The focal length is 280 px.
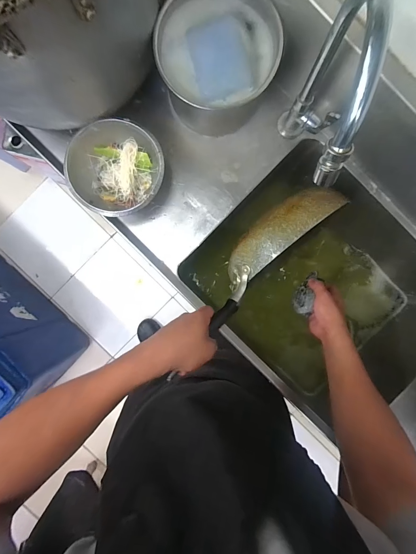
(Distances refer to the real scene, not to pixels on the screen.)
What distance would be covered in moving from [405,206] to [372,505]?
45.4cm

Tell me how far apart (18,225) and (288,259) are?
4.017 feet

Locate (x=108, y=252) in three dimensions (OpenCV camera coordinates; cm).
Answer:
(-46.7, -11.6, 131.1)

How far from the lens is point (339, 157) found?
26.9cm

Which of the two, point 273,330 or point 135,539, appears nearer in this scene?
point 135,539

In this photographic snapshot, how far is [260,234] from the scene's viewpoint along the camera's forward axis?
474 millimetres

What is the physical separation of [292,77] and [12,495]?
0.665 metres

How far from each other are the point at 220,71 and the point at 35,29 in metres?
0.225

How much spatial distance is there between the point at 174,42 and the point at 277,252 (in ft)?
1.140

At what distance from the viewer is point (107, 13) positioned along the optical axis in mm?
308

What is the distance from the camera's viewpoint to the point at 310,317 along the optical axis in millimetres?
588

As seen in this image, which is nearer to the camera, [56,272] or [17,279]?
[17,279]

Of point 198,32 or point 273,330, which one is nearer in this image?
point 198,32

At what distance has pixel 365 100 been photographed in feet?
0.753

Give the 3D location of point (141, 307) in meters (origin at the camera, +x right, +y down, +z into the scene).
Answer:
(-0.323, 0.150, 1.369)

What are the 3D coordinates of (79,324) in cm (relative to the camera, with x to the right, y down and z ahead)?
(-60.9, 22.6, 133.1)

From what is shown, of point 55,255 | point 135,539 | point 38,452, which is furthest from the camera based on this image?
point 55,255

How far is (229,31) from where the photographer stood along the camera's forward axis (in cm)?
38.2

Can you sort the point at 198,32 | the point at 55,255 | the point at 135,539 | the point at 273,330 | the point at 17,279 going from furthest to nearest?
the point at 55,255 > the point at 17,279 > the point at 273,330 > the point at 198,32 > the point at 135,539

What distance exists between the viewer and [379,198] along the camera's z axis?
1.661ft

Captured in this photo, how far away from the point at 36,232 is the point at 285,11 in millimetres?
1266

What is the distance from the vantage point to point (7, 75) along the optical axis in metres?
0.317

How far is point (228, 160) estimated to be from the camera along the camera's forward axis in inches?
19.75
